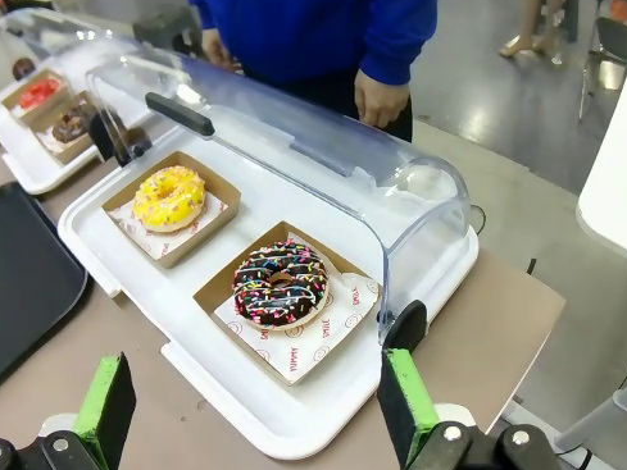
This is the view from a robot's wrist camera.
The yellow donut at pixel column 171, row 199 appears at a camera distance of 53.2 cm.
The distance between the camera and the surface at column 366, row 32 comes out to 67.8 cm.
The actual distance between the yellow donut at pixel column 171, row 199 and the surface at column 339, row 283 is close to 22.7 cm.
